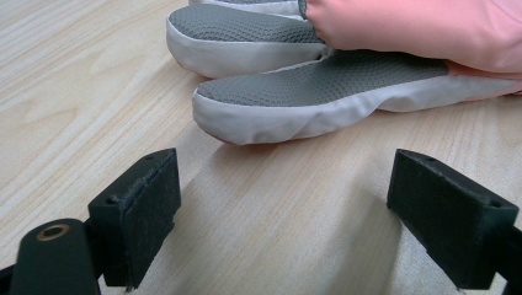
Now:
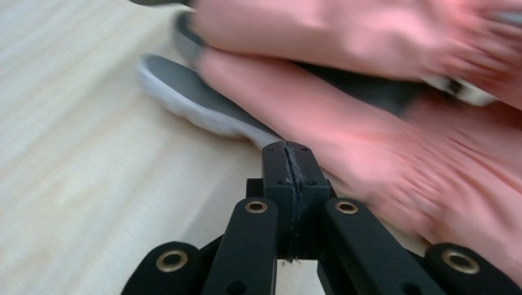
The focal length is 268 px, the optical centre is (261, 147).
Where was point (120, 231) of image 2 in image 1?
[149, 100]
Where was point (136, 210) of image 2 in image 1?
[168, 84]
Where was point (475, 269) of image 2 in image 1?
on the gripper
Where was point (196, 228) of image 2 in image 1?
hidden
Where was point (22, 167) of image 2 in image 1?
[62, 40]
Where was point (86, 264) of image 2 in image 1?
[113, 124]
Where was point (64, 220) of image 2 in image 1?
[96, 86]
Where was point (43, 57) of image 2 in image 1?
out of view
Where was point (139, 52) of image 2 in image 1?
out of view
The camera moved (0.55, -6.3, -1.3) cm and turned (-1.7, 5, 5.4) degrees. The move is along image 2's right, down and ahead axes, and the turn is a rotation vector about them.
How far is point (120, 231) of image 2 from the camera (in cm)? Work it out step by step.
In image 1: (149, 100)
Lens distortion: small
Corrected for the turn = (149, 100) rotated by (1.7, -5, -5.4) degrees = (115, 102)
Parallax in y = 102 - 231 = -129 px
Pixels from centre = 102 - 147 = -45 px
Depth = (focal length * move down - pixels from centre * move ahead) / parallax = (268 * (-6.3) - (-45) * (-1.3)) / (-129) = (-1688.4 - 58.5) / (-129) = -1746.9 / (-129) = 13.5 cm
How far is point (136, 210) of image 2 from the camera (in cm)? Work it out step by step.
In image 1: (168, 84)
Lens distortion: small
Corrected for the turn = (168, 84) rotated by (1.7, -5, -5.4) degrees = (134, 84)
Parallax in y = 84 - 210 = -126 px
Pixels from centre = 84 - 147 = -63 px
Depth = (focal length * move down - pixels from centre * move ahead) / parallax = (268 * (-6.3) - (-63) * (-1.3)) / (-126) = (-1688.4 - 81.9) / (-126) = -1770.3 / (-126) = 14.0 cm
